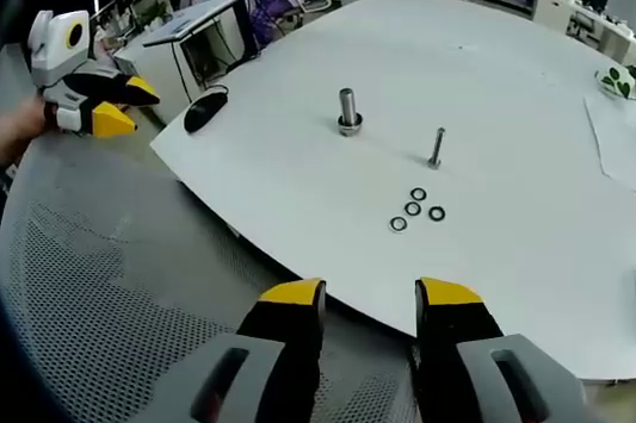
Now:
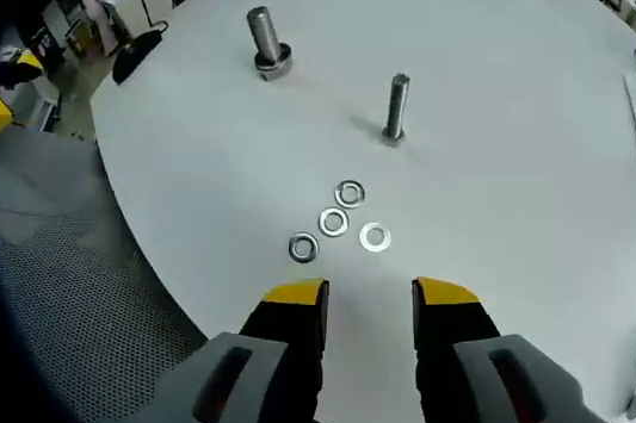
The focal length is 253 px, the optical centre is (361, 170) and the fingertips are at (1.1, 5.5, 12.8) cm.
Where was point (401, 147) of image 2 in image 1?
[440, 169]
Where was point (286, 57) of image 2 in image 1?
[360, 122]
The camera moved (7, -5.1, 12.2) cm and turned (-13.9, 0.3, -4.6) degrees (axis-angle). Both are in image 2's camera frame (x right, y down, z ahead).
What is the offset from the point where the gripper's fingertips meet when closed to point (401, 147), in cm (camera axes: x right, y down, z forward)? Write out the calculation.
In image 1: (440, 169)
Lens distortion: small
Corrected for the turn = (440, 169) rotated by (13.9, -0.3, 4.6) degrees = (443, 113)
Parallax in x = 443 - 401 = 42 px
Pixels from centre = 443 - 361 = 82 px
Depth = (focal length · move right - pixels from centre · move ahead) / parallax = (253 · 7 - 82 · 12.2) / 42 = (1771 - 1000.4) / 42 = 770.6 / 42 = 18.3 cm
Right of the camera = (x - centre x) · depth / focal length = (401 - 361) · 18.3 / 253 = 2.9 cm
Down from the camera = (y - centre y) · depth / focal length = (147 - 170) · 18.3 / 253 = -1.7 cm
Offset = (right, down, depth) - fingertips = (2.9, -1.7, 18.3) - (1.1, 5.5, 12.8) = (1.8, -7.2, 5.5) cm
Between the fingers? no
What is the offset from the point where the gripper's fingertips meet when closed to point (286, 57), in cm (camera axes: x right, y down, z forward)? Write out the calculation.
In image 1: (360, 122)
Lens distortion: too large to triangulate
Estimated depth ≈ 20.0 cm
Right of the camera ≈ -6.5 cm
Down from the camera ≈ -10.0 cm
Offset = (right, down, depth) - fingertips = (-6.5, -10.0, 20.0) - (1.1, 5.5, 12.8) = (-7.6, -15.5, 7.2) cm
Between the fingers? no
